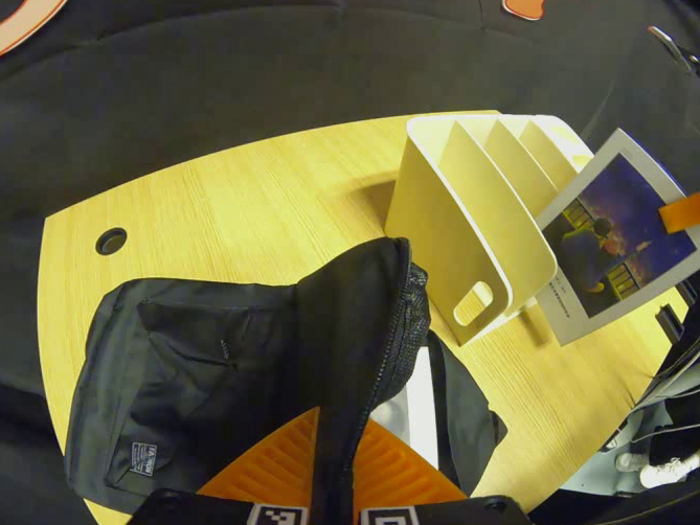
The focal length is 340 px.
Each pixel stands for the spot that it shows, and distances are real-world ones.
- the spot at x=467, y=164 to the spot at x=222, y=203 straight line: 0.361 m
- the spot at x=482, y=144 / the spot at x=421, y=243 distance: 0.180 m
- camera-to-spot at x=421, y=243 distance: 0.403 m
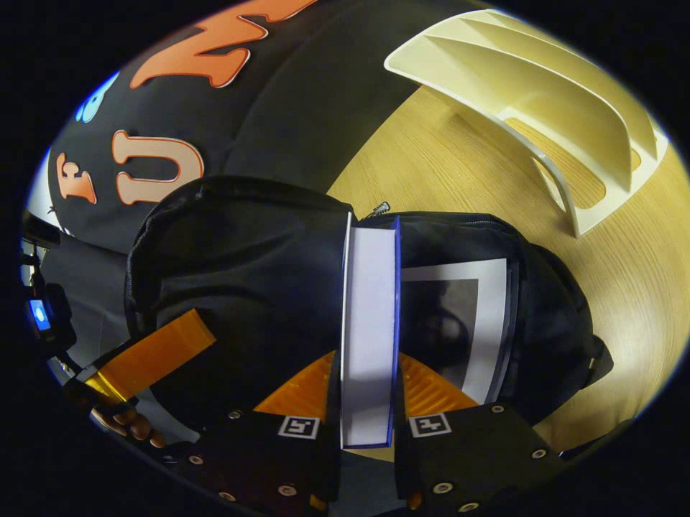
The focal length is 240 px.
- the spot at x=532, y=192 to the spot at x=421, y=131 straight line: 0.278 m
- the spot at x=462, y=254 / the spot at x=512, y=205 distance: 0.094 m
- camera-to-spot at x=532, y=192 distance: 0.185 m
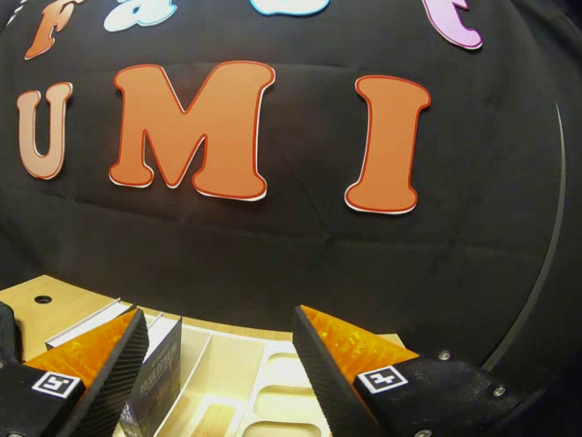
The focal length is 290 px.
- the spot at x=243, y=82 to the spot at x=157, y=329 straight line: 0.483 m
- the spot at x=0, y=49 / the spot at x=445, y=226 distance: 1.545 m
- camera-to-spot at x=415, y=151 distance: 0.518 m
